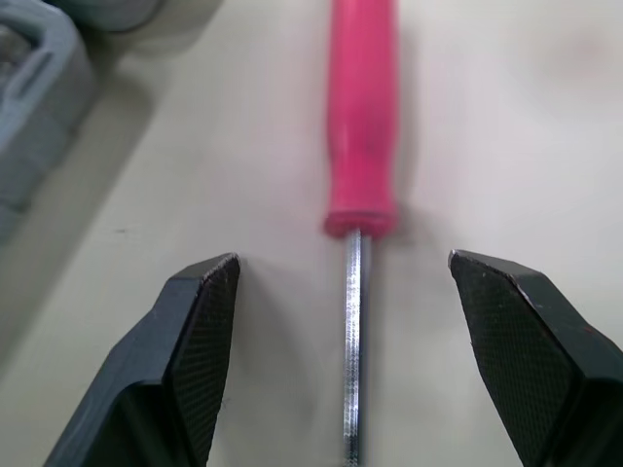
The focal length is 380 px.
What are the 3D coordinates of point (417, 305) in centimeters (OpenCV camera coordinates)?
(2.8, 1.9, 10.0)

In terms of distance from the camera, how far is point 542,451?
0.211 ft

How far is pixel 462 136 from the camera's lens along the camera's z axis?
11.7cm

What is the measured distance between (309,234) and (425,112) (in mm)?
55

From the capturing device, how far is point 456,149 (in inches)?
4.55

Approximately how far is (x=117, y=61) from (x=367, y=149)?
8.0 cm

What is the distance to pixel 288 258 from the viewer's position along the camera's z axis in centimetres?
10.3

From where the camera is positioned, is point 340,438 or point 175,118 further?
point 175,118

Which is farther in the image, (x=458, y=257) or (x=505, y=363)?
(x=458, y=257)

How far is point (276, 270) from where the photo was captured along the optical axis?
102mm

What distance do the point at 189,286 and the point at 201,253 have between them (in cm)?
2.9

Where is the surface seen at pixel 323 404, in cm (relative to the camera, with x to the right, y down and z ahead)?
(0.3, 4.1, 9.2)

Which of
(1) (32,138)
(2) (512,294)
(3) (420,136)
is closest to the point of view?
(2) (512,294)

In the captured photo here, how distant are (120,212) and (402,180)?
3.11 inches

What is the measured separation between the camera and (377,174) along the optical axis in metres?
0.098

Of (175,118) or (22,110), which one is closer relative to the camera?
(22,110)

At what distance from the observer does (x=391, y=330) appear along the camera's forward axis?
0.097 meters

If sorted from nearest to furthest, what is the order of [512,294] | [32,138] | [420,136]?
1. [512,294]
2. [32,138]
3. [420,136]

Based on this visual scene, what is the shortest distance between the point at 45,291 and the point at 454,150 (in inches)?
4.64

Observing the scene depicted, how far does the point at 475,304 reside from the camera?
8.9 centimetres

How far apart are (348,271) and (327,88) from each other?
2.29 inches

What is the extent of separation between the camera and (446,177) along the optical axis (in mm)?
112

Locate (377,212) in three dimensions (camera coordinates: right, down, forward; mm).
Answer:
(17, -6, 96)
